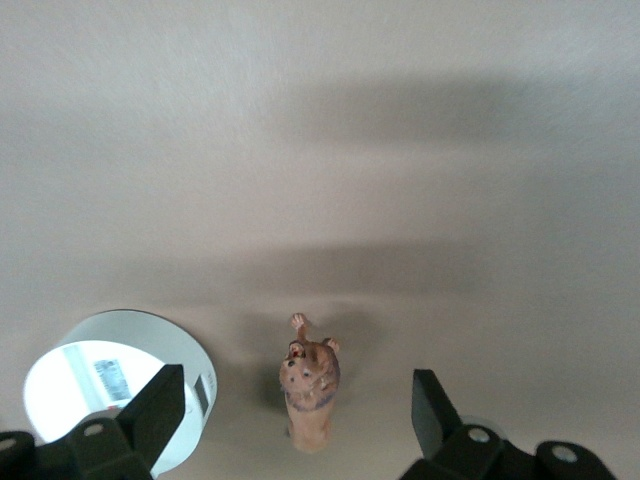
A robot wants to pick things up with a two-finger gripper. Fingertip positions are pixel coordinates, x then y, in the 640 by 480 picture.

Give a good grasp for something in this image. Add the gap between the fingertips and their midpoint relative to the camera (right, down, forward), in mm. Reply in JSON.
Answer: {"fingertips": [[273, 394], [349, 394]], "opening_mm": 46, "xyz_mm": [-7, 91, 235]}

